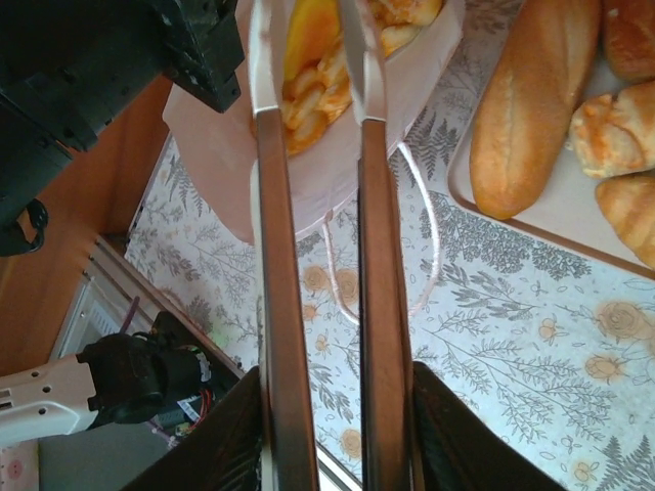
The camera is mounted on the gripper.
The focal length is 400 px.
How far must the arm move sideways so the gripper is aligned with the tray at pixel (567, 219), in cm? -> 19.1 cm to the right
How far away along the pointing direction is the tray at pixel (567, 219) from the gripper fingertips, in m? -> 0.228 m
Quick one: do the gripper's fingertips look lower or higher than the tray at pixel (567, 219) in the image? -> lower
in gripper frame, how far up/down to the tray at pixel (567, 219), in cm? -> 5.2 cm down
